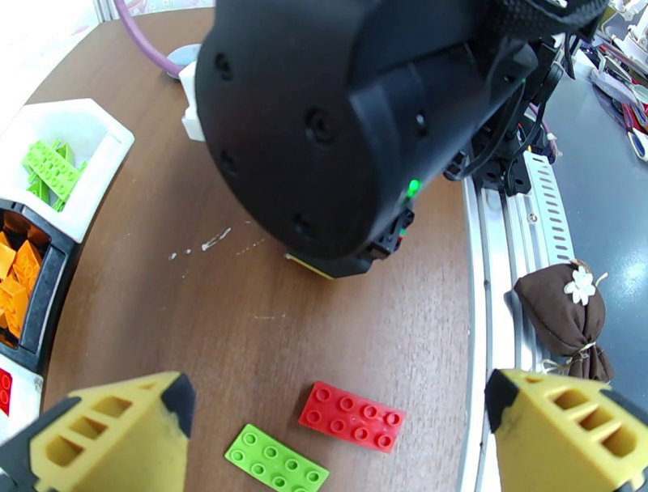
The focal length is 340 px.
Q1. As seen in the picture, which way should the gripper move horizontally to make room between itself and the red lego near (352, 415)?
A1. Left

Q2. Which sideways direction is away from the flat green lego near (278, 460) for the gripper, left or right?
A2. Right

